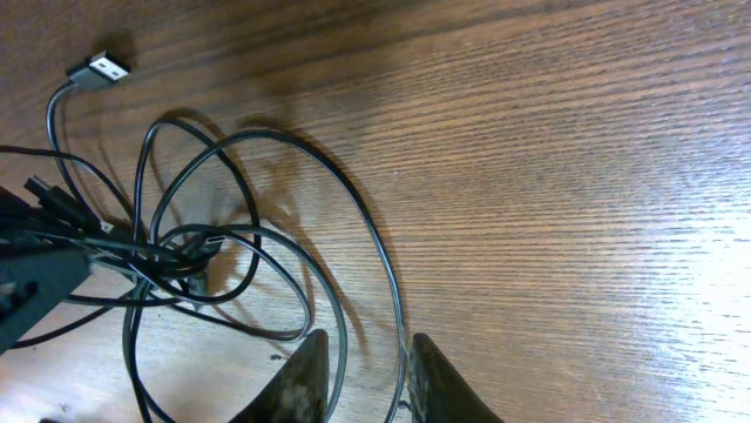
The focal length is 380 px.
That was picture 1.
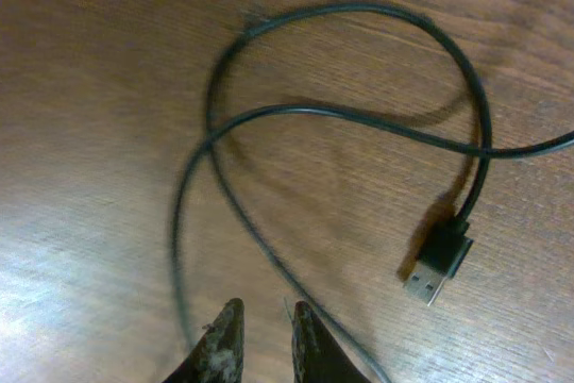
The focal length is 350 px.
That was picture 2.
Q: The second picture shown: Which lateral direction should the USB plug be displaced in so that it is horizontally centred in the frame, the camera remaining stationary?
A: Left
